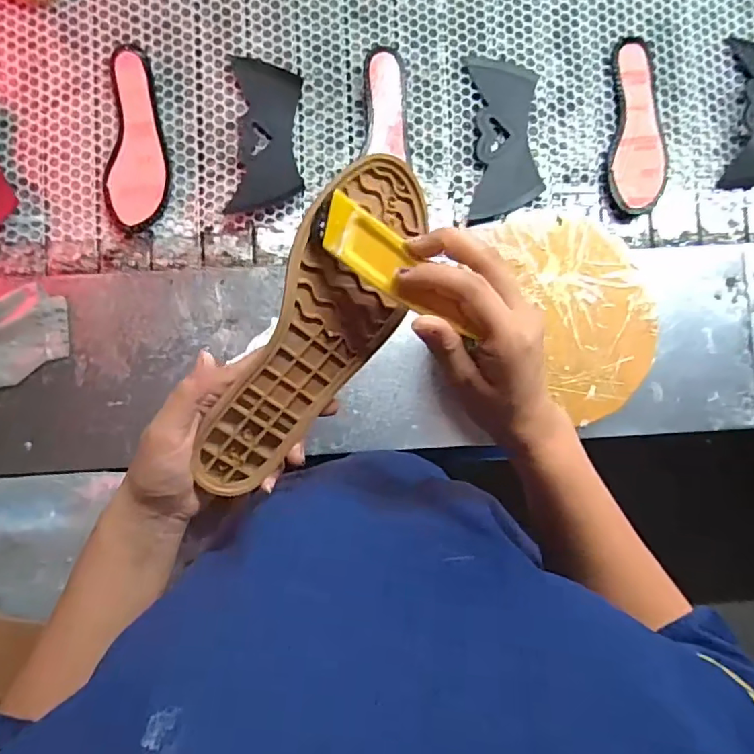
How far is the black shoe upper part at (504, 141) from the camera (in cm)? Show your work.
Endpoints: (484, 57), (488, 221)
Actual span ≈ 21.7 cm
Span in pixels = √((488 - 484)² + (221 - 57)²) = 164 px
Focal length ≈ 530 px
Distance = focal length · actual span / span in pixels = 530 · 21.7 / 164 = 70.1 cm
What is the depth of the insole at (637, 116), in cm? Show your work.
Endpoints: (643, 41), (633, 215)
Actual span ≈ 23.1 cm
Span in pixels = √((643 - 633)² + (215 - 41)²) = 174 px
Distance = focal length · actual span / span in pixels = 530 · 23.1 / 174 = 70.4 cm
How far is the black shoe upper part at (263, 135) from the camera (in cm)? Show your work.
Endpoints: (258, 59), (251, 214)
Actual span ≈ 20.2 cm
Span in pixels = √((258 - 251)² + (214 - 59)²) = 155 px
Distance = focal length · actual span / span in pixels = 530 · 20.2 / 155 = 69.1 cm
